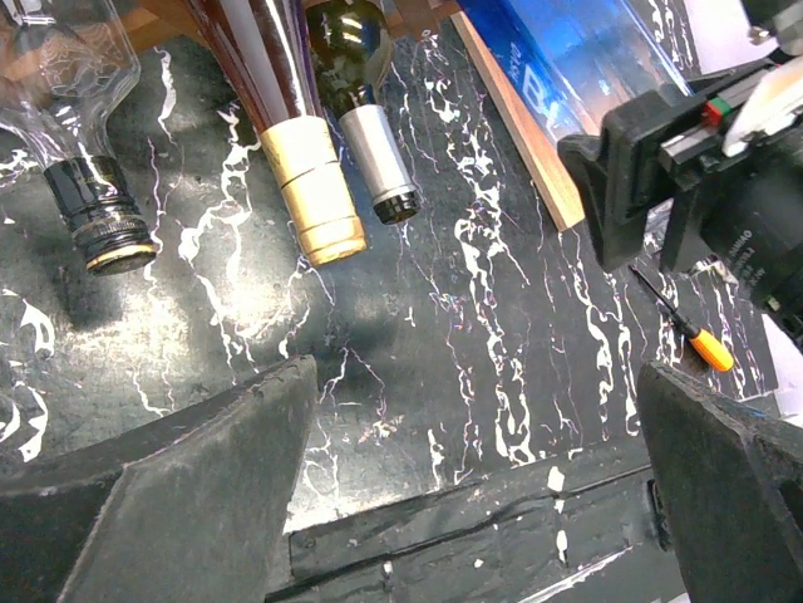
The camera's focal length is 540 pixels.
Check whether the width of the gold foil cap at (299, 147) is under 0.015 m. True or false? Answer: False.
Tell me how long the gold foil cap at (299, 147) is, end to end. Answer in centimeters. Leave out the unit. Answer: 6
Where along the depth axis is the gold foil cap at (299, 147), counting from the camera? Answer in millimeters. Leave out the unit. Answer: 235
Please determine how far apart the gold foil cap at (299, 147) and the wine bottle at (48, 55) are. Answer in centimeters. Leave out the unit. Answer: 11
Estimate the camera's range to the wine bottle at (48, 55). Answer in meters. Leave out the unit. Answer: 0.23
